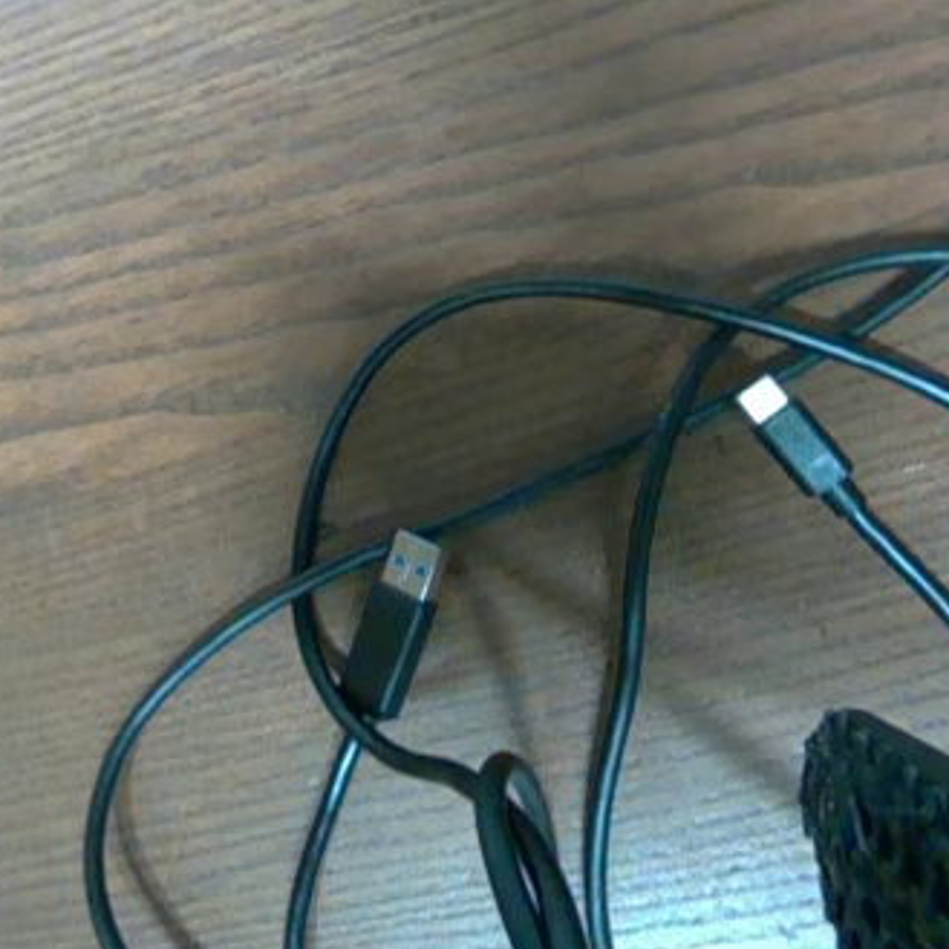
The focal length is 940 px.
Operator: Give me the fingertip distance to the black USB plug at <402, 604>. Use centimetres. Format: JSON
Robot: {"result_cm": 10.3}
